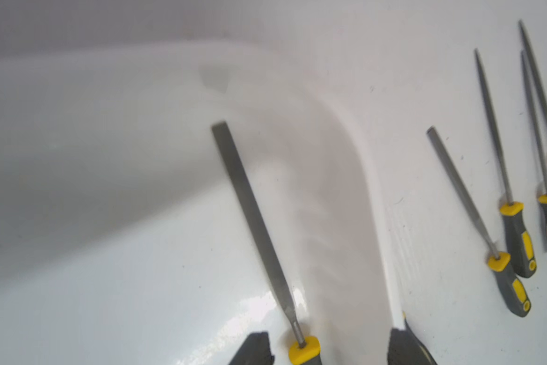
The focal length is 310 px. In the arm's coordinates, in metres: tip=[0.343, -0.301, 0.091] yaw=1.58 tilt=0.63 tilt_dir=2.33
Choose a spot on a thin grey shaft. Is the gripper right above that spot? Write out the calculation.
Thin grey shaft: pixel (433, 132)
Where the gripper would land: (234, 247)
Offset right in the picture ~ 0.144 m
Offset up in the picture ~ 0.057 m
Picture right, in the arm's axes = (cos(yaw), sin(yaw)) = (cos(1.58), sin(1.58)) = (-0.009, 1.000)
Picture up, in the arm's axes = (-sin(yaw), cos(yaw)) = (-1.000, -0.009)
Move = offset right * picture right + offset up * picture up = 0.144 * (-0.009, 1.000) + 0.057 * (-1.000, -0.009) = (-0.058, 0.143) m
New position = tip + move = (0.343, -0.301) + (-0.058, 0.143) = (0.285, -0.158) m
Distance to move = sqrt((-0.058)**2 + 0.143**2) = 0.154 m
Lined up (within 0.02 m)? 0.154 >= 0.02, so no
